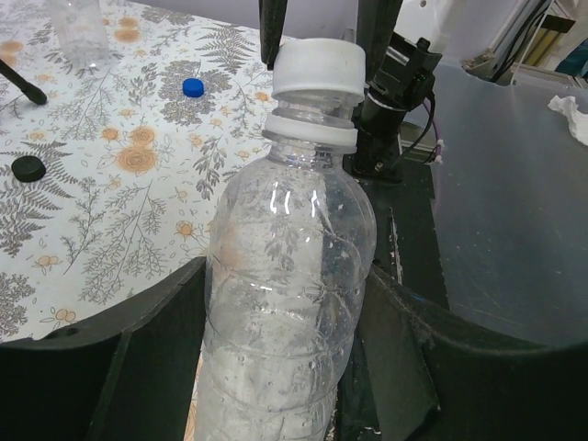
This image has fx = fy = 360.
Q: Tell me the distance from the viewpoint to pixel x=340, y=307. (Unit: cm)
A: 11.7 cm
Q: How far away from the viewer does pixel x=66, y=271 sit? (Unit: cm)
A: 33.7 cm
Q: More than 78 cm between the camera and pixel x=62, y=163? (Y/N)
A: N
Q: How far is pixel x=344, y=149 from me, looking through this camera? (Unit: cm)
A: 11.2 cm
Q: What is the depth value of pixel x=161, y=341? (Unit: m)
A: 0.091 m
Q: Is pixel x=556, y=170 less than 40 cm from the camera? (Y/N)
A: N
